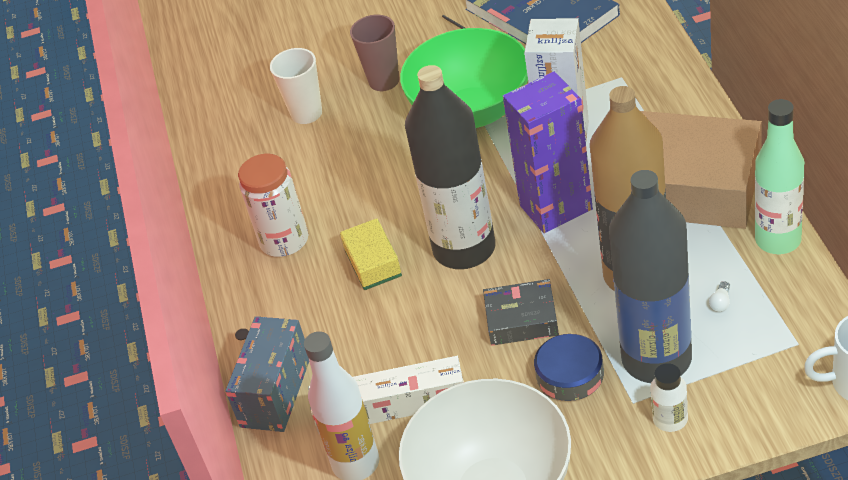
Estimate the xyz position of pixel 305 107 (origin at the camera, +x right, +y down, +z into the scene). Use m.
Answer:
(-0.178, -0.199, 2.284)

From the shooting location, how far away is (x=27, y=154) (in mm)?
3507

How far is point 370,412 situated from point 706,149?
577 mm

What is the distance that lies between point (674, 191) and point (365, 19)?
1.893ft

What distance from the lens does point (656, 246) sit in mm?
1702

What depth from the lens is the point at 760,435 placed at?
70.82 inches

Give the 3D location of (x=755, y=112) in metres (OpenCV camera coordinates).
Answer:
(0.645, -0.248, 2.958)

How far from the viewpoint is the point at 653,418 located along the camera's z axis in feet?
6.000

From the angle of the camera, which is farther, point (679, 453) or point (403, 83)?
point (403, 83)

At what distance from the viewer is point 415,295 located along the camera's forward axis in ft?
6.680

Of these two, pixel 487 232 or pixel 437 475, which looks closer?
pixel 437 475

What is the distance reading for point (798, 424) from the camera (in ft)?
5.909

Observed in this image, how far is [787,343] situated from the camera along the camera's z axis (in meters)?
1.884

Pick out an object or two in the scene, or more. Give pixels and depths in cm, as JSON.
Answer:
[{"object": "box", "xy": [520, 312], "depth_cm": 194.7}, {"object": "mug", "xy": [838, 361], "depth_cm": 178.4}]

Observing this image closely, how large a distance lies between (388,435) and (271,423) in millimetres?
149

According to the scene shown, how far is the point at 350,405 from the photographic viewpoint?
1.748m

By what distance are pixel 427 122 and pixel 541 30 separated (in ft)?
0.922

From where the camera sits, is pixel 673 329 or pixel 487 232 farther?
pixel 487 232
